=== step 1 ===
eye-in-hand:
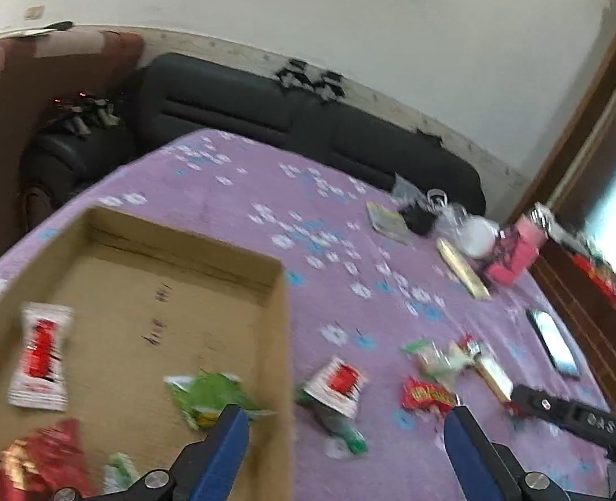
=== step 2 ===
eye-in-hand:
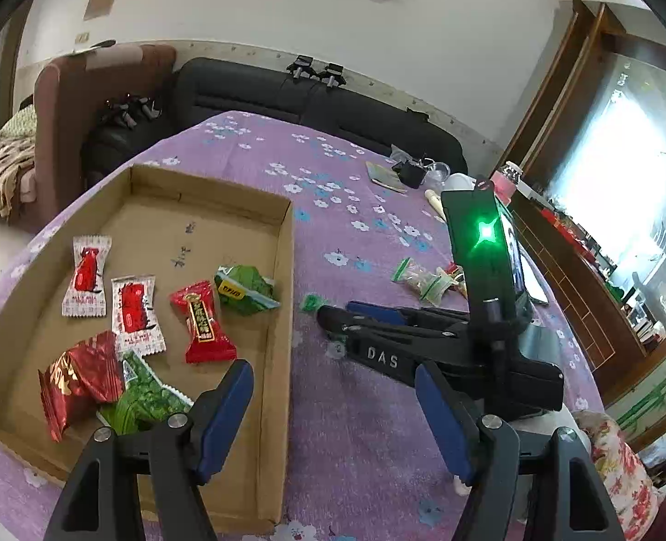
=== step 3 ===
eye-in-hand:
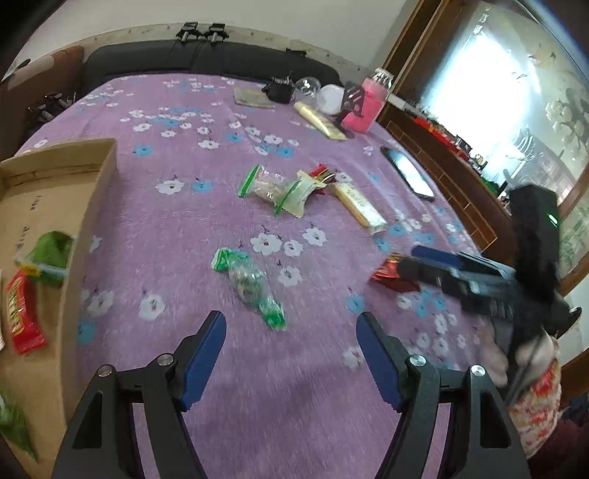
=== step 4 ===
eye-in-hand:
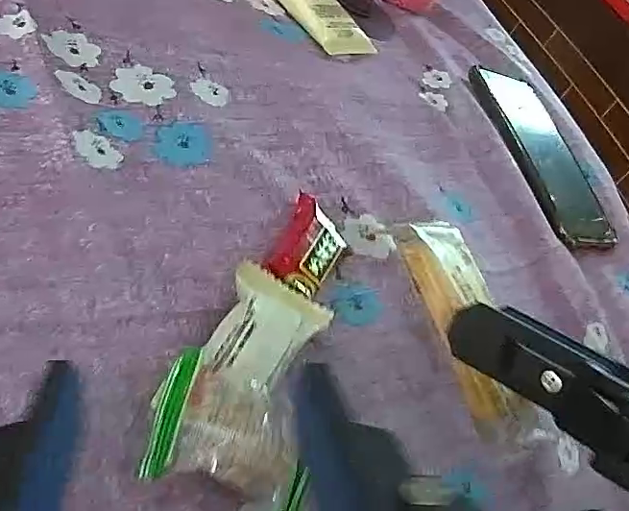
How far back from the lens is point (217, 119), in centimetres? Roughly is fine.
From the viewpoint of this photo, point (217, 119) is 25 cm away.
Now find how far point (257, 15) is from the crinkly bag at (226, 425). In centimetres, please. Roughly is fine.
The distance from the crinkly bag at (226, 425) to point (257, 15) is 26 cm.
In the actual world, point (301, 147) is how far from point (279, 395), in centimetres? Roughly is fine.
The segment joining point (301, 147) and point (279, 395) has a length of 14 cm.
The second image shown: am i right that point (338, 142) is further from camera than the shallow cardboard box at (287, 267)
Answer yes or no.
yes
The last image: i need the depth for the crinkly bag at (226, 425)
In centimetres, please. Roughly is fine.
Measured from the camera, the crinkly bag at (226, 425) is 16 cm away.
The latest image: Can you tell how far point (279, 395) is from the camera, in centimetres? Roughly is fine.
Looking through the camera, point (279, 395) is about 18 cm away.
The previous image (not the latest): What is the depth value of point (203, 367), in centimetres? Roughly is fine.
The camera sees point (203, 367) at a depth of 8 cm.
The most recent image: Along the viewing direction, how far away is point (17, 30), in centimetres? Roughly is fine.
From the lens, point (17, 30) is about 22 cm away.
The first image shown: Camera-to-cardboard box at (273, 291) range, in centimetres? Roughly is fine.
The camera is separated from the cardboard box at (273, 291) by 31 cm.
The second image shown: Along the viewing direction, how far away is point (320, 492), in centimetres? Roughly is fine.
Point (320, 492) has a depth from the camera of 13 cm.
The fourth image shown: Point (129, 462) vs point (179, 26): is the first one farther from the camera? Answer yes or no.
no
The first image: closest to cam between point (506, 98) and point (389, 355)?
Of the two, point (506, 98) and point (389, 355), the one nearest the camera is point (389, 355).
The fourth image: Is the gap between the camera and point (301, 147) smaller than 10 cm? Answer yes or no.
no
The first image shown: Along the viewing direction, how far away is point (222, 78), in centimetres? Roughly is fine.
Along the camera's viewing axis, point (222, 78) is 142 cm out.
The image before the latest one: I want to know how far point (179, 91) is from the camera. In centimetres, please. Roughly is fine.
Relative to the camera, point (179, 91) sits at a depth of 35 cm.
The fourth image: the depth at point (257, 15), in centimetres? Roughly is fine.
The range from the camera to point (257, 15) is 34 cm.
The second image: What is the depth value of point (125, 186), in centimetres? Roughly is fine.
Looking through the camera, point (125, 186) is about 25 cm away.
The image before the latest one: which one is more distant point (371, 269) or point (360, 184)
Comparing point (360, 184) and point (371, 269), the more distant object is point (360, 184).
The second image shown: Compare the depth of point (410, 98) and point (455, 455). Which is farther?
Between point (410, 98) and point (455, 455), the more distant from the lens is point (410, 98).
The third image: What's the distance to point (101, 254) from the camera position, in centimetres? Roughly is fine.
From where the picture was taken, point (101, 254) is about 13 cm away.
